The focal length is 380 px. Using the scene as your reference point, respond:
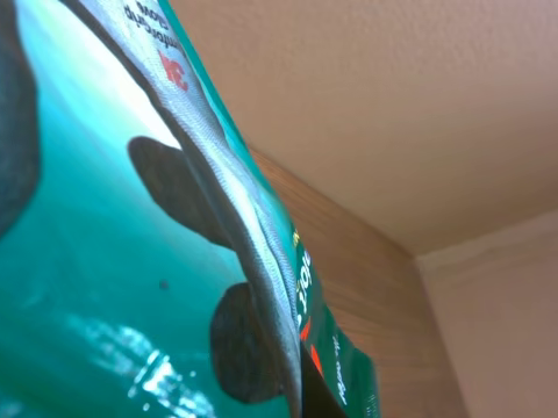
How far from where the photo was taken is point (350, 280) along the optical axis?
403 mm

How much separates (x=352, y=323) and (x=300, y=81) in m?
0.23

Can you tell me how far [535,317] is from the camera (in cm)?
57.5

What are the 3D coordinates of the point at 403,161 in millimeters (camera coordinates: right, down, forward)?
(127, -48, 388)

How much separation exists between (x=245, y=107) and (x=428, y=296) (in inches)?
21.10

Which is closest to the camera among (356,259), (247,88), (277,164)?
(247,88)

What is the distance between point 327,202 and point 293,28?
23.7 cm

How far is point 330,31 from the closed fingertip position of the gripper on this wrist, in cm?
20.4

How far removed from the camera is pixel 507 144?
0.39 metres

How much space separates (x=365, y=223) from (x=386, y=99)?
25.5 cm

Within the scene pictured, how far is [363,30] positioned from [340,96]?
0.06 m

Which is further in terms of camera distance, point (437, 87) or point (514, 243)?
point (514, 243)

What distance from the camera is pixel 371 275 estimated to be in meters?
0.47

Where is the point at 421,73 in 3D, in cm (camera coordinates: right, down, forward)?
(10.5, -10.0, 27.9)

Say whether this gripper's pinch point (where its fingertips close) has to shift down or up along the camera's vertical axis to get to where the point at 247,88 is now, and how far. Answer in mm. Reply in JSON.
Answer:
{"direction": "up", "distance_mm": 119}

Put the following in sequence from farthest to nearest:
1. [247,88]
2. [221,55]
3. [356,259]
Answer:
[356,259], [247,88], [221,55]

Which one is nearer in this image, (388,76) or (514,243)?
(388,76)

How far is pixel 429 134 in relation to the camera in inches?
13.84

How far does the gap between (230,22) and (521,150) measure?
0.34 metres

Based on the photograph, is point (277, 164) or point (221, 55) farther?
point (277, 164)

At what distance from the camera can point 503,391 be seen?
56.9 centimetres

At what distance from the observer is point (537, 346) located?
1.846 feet

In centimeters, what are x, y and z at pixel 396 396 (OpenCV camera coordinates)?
(11.8, 18.8, 37.9)

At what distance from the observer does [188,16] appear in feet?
0.69

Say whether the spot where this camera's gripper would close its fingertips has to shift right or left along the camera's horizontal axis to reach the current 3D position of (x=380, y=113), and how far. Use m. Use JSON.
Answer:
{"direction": "right", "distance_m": 0.087}

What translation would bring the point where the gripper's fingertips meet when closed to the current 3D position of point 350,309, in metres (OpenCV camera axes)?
(0.073, 0.064, 0.276)

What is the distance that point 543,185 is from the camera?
0.49 metres
